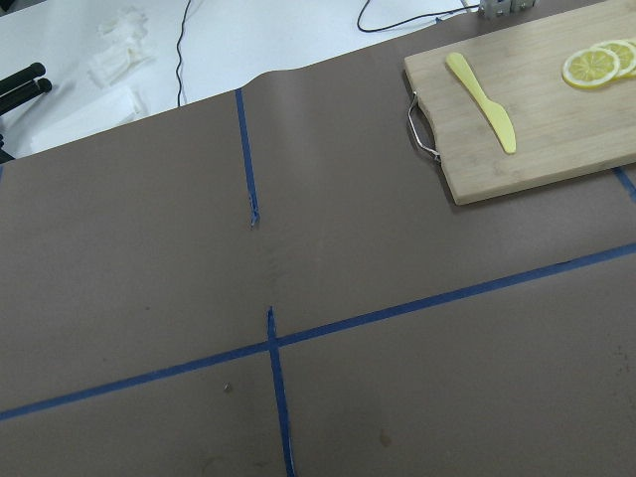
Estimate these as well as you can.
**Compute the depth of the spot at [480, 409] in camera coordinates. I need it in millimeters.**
409 millimeters

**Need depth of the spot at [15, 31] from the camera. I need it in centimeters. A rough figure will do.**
115 centimeters

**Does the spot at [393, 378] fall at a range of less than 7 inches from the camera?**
Nope

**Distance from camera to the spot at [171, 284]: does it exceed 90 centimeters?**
Nope

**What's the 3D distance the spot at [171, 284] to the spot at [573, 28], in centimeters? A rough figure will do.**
59 centimeters

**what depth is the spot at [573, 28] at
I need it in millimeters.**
576 millimeters

